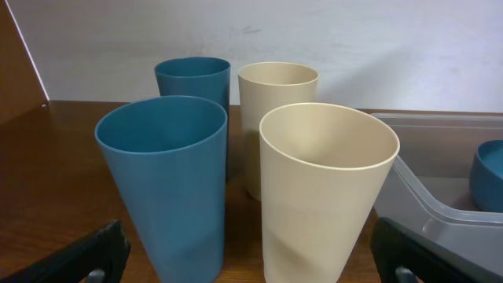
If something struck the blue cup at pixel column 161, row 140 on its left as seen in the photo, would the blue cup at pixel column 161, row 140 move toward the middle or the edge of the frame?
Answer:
The middle
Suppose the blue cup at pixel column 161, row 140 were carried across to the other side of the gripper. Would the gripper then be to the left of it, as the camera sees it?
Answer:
Yes
